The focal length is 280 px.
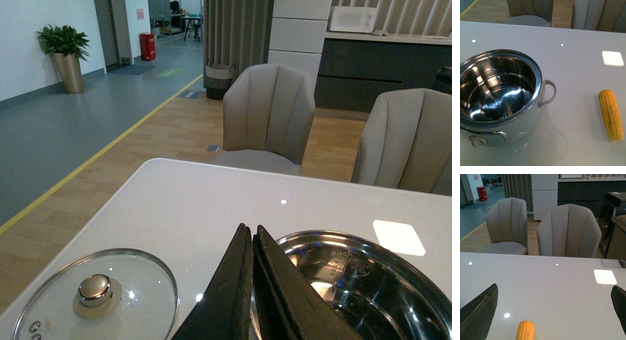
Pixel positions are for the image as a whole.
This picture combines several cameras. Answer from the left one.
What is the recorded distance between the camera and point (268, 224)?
0.644 m

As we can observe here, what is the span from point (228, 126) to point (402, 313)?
126.9 cm

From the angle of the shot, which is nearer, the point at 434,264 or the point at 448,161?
the point at 434,264

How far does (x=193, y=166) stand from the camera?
33.85 inches

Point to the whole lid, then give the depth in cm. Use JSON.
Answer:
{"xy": [96, 296], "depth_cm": 39.1}

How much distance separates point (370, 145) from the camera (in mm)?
1078

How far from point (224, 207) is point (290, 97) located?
932mm

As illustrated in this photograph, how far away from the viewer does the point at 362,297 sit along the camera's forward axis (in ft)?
1.271

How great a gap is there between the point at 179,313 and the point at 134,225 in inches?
9.82

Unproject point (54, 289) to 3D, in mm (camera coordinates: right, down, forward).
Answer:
(-285, 192, 467)

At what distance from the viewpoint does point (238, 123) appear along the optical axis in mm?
1537

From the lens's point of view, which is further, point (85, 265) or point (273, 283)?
point (85, 265)

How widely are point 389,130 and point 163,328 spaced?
1.067 meters

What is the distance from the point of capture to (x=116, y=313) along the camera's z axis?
17.14 inches

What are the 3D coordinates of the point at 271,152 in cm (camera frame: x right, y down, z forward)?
(26.1, -12.0, 159.6)

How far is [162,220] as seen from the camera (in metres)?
0.649

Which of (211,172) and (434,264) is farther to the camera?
(211,172)

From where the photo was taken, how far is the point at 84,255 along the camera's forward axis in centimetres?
55.1
